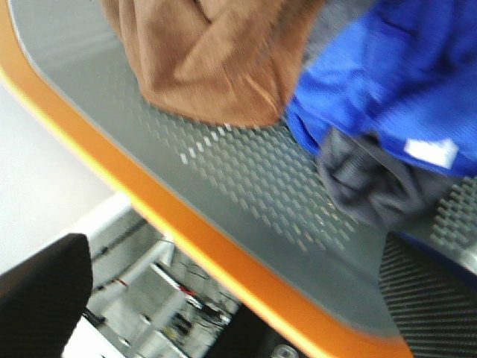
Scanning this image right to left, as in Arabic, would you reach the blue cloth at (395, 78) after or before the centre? before
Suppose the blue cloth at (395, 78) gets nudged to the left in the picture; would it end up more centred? yes
